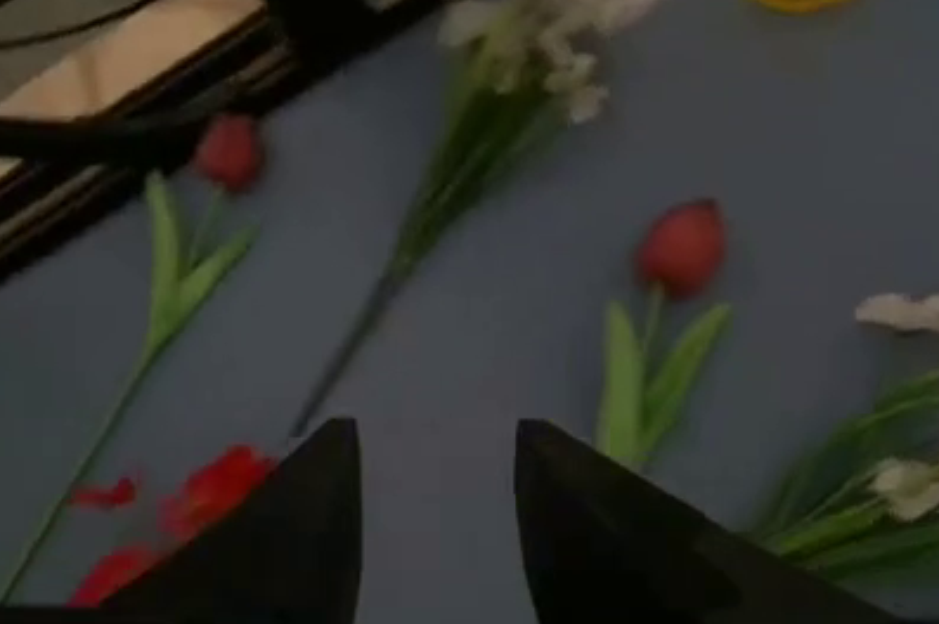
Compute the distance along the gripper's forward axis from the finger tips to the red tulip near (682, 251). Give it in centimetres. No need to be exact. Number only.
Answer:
23
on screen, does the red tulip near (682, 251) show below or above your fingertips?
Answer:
Above.
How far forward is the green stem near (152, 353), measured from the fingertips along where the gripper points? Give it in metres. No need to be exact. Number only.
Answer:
0.32
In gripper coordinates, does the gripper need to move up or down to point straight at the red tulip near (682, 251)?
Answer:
down
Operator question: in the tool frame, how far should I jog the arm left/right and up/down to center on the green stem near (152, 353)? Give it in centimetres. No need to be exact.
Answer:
left: 14, then down: 12
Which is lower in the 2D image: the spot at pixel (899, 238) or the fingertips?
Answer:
The fingertips.
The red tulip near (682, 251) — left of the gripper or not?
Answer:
No.
